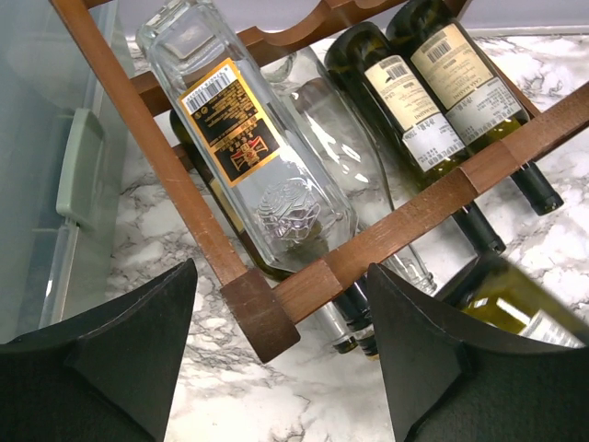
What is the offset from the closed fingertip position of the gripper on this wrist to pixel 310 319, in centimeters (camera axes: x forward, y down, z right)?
(23.0, 7.9, 2.0)

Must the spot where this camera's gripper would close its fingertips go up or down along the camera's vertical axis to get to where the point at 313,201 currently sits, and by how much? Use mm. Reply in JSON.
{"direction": "up", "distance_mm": 34}

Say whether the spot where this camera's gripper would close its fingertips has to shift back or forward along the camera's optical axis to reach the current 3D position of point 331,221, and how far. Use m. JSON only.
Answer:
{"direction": "forward", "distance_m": 0.086}

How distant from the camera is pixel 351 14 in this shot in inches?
13.27

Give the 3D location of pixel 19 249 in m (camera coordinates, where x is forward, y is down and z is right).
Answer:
(0.243, 0.016, -0.190)

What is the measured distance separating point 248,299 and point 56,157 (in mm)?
228

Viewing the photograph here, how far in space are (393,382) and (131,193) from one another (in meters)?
0.376

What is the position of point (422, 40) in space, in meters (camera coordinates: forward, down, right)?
(0.422, -0.219, 0.148)

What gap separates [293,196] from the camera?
0.758 ft

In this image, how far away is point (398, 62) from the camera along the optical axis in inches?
15.24

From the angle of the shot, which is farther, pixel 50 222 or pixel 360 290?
pixel 50 222

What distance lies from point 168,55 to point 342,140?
181 mm

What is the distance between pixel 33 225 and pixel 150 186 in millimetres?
163

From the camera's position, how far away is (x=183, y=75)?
0.243 m

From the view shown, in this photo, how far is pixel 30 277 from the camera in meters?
0.254

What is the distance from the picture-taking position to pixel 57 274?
0.865 feet

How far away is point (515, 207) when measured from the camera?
44.2cm

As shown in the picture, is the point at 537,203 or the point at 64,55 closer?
the point at 64,55

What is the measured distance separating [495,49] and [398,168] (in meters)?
0.281

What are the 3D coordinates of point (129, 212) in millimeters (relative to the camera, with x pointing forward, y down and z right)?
(399, -15, -187)

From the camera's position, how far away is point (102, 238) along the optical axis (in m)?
0.345

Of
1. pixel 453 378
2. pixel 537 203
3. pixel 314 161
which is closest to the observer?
pixel 453 378

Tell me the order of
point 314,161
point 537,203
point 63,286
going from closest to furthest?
point 314,161 < point 63,286 < point 537,203

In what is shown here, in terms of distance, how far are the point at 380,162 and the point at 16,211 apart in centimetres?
31.3

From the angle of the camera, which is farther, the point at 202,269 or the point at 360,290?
the point at 202,269

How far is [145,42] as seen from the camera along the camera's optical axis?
253 mm

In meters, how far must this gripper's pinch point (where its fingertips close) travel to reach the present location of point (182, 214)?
0.048
